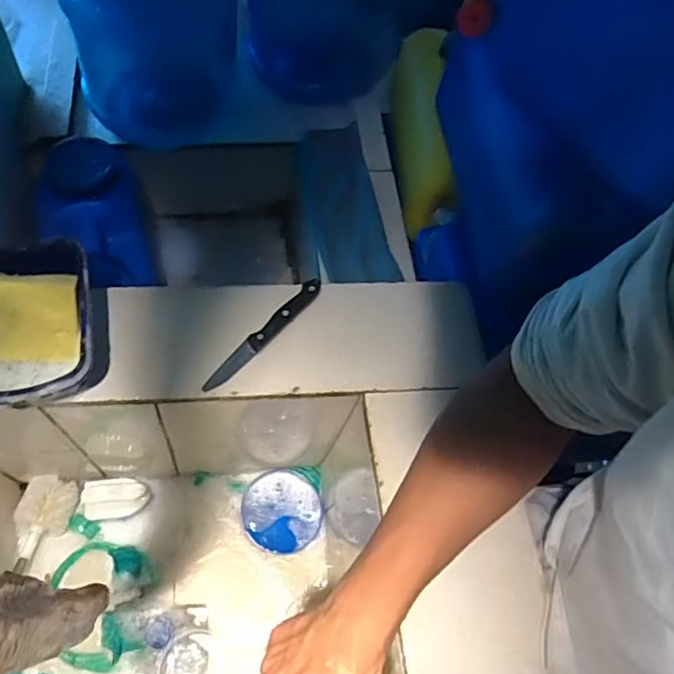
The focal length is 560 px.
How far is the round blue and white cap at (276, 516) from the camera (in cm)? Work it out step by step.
Edges: (283, 468), (283, 555)
Actual span parallel to the image plane ≈ 13.1 cm
Span in the image = 555 - 468 = 87 px
Distance from the camera = focal length × actual span / span in the image = 560 × 13.1 / 87 = 84.3 cm
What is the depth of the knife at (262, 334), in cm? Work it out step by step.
Edges: (204, 392), (320, 280)
Actual span parallel to the image plane ≈ 17.3 cm
Span in the image = √((320 - 204)² + (392 - 280)²) = 161 px
Distance from the camera = focal length × actual span / span in the image = 560 × 17.3 / 161 = 60.2 cm
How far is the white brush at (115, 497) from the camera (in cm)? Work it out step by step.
Edges: (79, 502), (152, 496)
Actual span parallel to the image plane ≈ 10.9 cm
Span in the image = √((152 - 79)² + (502 - 496)²) = 73 px
Distance from the camera = focal length × actual span / span in the image = 560 × 10.9 / 73 = 83.6 cm
